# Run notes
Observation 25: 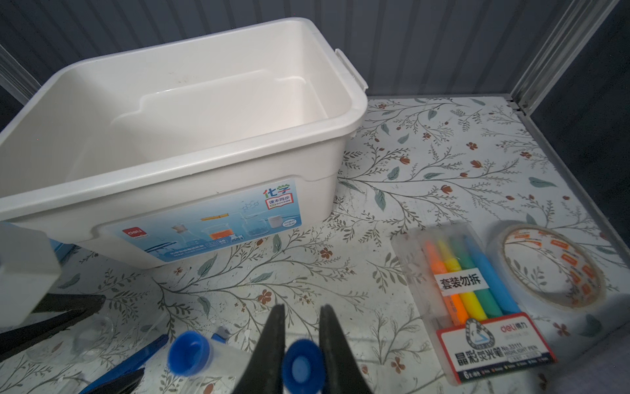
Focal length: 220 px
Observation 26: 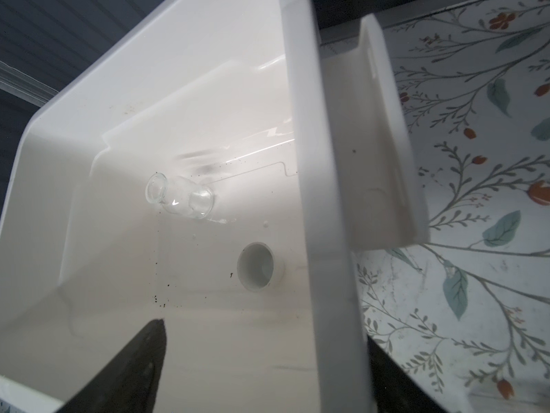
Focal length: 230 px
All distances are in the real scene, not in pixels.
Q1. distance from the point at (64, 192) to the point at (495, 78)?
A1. approximately 44.8 cm

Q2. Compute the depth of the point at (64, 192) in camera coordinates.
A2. approximately 25.4 cm

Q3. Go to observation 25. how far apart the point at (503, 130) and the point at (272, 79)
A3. approximately 40.6 cm

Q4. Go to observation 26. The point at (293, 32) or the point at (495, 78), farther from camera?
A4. the point at (495, 78)

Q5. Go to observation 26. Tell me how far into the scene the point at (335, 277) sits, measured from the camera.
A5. approximately 7.3 cm

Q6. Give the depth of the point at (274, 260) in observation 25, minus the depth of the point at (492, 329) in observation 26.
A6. 10.4 cm

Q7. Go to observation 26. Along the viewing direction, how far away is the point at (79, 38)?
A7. approximately 38.6 cm

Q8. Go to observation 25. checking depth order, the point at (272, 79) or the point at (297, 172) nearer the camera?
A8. the point at (297, 172)

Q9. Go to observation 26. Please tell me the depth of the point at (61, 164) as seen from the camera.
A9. approximately 25.6 cm

